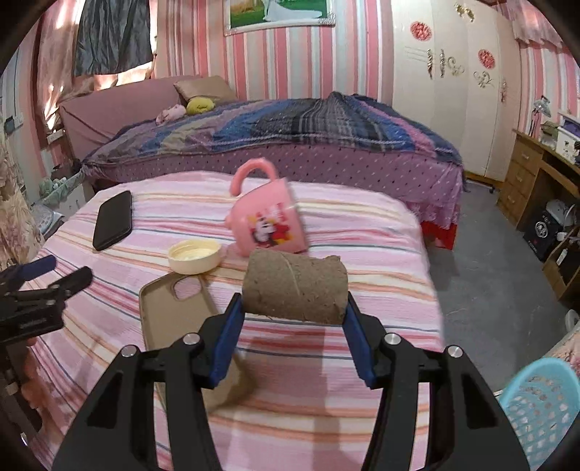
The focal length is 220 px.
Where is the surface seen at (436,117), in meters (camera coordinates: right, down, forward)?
(1.363, -1.127, 1.533)

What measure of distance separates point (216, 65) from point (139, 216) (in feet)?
9.558

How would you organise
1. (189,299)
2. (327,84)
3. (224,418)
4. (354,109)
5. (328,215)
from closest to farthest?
(224,418)
(189,299)
(328,215)
(354,109)
(327,84)

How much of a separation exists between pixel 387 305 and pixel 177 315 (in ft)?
0.625

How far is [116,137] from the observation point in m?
1.175

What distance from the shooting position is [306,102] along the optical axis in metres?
1.561

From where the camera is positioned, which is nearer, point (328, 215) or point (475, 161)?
point (328, 215)

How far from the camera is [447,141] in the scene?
0.683 metres

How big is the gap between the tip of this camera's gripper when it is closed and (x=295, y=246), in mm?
91

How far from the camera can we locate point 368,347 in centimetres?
7.3

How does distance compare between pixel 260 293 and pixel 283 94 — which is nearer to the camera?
pixel 260 293

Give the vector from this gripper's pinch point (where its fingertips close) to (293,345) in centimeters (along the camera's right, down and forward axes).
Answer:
(0.1, 4.6, 2.8)

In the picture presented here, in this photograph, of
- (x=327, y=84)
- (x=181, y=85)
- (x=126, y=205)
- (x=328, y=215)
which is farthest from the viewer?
(x=327, y=84)

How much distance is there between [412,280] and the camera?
202 mm

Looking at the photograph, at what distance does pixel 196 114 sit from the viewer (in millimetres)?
1548

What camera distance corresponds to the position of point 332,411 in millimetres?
114

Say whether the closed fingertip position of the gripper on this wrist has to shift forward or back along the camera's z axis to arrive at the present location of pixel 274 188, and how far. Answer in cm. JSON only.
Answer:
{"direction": "forward", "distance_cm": 7.9}

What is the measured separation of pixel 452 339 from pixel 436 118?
1929mm

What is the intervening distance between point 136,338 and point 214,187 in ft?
0.855

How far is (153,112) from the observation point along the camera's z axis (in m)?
1.572

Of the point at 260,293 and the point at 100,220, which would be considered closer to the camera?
the point at 260,293

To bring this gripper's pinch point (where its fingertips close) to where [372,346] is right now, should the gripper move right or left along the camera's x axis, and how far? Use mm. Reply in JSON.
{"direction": "right", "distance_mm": 30}

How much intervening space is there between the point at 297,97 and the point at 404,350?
2790 mm

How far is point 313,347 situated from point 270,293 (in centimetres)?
7.3

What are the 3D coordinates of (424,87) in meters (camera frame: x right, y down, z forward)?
(1.205, -1.353, 1.398)

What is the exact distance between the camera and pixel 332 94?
2.078 metres

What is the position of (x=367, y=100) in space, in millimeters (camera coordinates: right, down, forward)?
(789, -1417, 1904)
